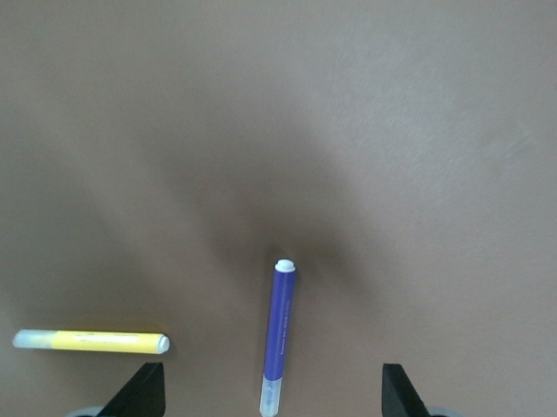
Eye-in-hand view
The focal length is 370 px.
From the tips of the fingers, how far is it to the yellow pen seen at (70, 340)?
0.229 m.

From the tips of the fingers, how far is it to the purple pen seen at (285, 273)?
0.111 m.

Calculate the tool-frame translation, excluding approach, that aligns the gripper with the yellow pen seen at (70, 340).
0.178 m to the left and 0.040 m down.

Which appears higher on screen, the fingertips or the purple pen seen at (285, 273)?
The purple pen seen at (285, 273).

